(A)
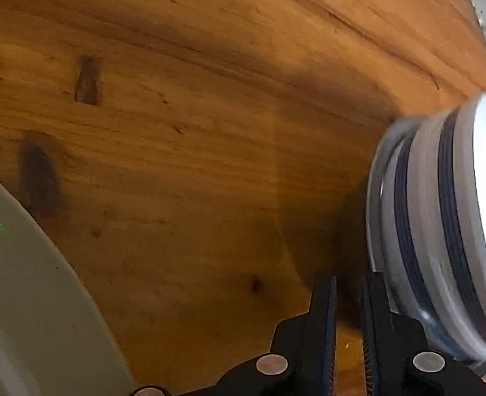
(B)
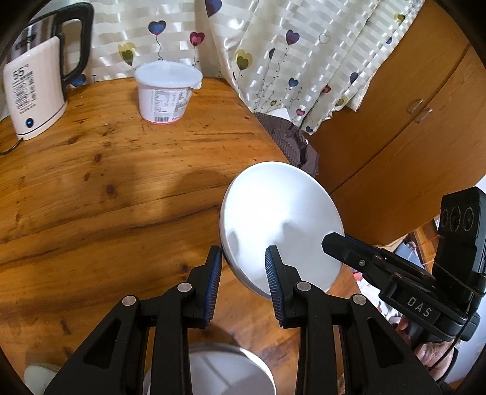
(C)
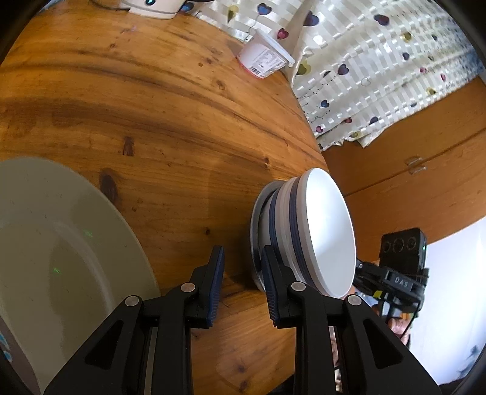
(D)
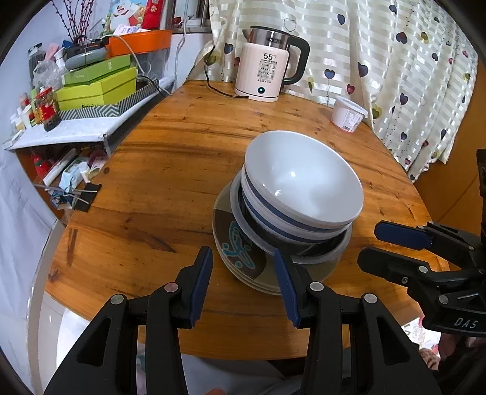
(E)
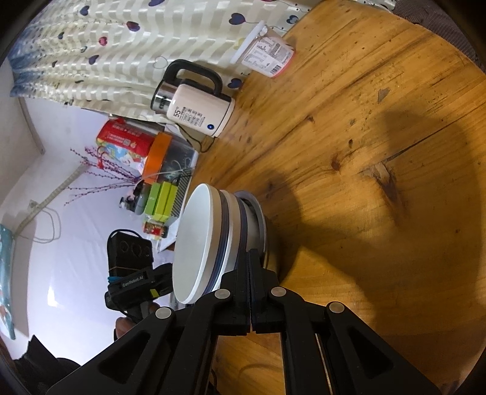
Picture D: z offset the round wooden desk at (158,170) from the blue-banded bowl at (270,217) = 129 millimeters.
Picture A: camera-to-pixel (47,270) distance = 82 millimeters.
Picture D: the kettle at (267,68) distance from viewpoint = 421 millimeters.
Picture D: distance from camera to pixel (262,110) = 454 millimeters.
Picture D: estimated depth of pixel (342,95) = 631 millimeters.
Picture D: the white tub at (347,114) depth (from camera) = 444 millimeters.
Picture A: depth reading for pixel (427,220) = 113 millimeters.
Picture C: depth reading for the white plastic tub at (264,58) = 298 millimeters.
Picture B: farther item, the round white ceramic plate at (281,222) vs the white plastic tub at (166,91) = The white plastic tub.
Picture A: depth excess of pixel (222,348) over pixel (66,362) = 55 millimeters.
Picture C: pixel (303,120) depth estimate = 447 millimeters.
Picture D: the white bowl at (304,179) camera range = 181 millimeters.
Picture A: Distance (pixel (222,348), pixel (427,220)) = 82 millimeters.
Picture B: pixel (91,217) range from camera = 174 millimeters.
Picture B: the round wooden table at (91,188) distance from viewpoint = 188 millimeters.
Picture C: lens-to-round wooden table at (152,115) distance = 148 millimeters.
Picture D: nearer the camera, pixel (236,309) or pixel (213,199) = Pixel (236,309).
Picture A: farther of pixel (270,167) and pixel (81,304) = Pixel (270,167).
